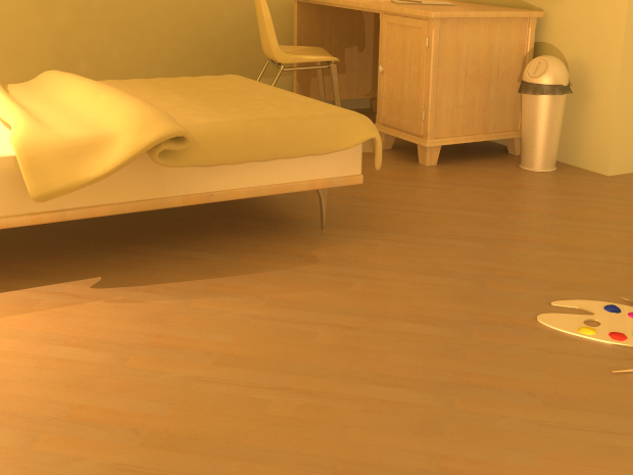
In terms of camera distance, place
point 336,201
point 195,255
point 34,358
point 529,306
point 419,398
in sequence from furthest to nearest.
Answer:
point 336,201
point 195,255
point 529,306
point 34,358
point 419,398

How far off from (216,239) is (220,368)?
100cm

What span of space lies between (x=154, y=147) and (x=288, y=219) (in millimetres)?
808

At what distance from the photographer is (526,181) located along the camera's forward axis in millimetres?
4030

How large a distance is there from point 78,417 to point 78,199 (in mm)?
937

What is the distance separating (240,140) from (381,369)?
103 cm

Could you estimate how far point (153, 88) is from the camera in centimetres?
358

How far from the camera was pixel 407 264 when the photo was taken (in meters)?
2.94

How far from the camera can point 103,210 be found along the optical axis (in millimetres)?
2806

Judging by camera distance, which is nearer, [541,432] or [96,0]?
[541,432]

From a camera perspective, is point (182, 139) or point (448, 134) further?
point (448, 134)

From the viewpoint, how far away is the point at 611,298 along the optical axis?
267 centimetres

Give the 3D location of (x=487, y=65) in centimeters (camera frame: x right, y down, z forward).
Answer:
(83, -83, 431)

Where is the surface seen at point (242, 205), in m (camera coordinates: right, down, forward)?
(-0.29, -0.12, 3.57)

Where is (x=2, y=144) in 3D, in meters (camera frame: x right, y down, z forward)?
(-0.92, -0.27, 2.75)

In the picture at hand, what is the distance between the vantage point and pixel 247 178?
302 centimetres

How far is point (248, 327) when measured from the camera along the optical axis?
2.45 m

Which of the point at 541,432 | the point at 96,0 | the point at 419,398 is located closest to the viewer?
the point at 541,432

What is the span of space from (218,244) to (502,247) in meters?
0.98

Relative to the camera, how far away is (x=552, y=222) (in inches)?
135

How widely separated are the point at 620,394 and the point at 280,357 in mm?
828

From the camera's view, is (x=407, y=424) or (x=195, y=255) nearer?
(x=407, y=424)

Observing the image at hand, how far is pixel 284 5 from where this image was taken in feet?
17.4
